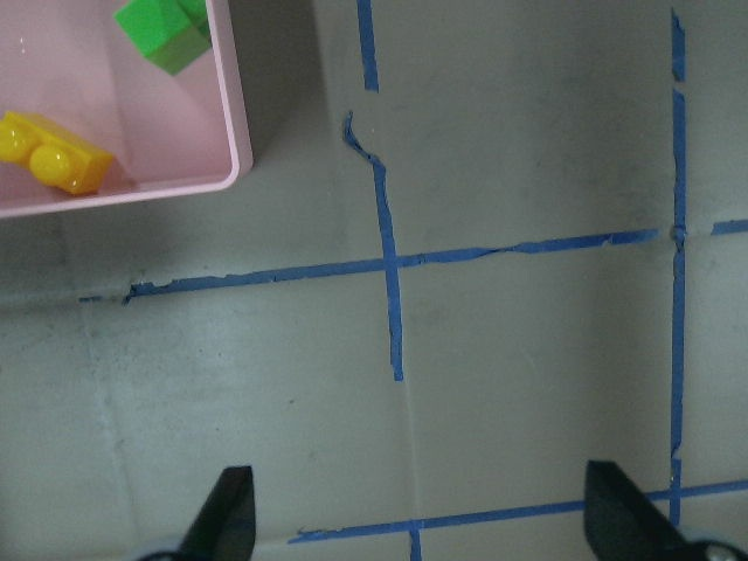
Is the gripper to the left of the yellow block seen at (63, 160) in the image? No
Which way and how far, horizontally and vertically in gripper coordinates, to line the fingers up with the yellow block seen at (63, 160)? Go 8.8 inches to the left and 4.5 inches up.
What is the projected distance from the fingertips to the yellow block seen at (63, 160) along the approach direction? About 8.6 inches along the axis.
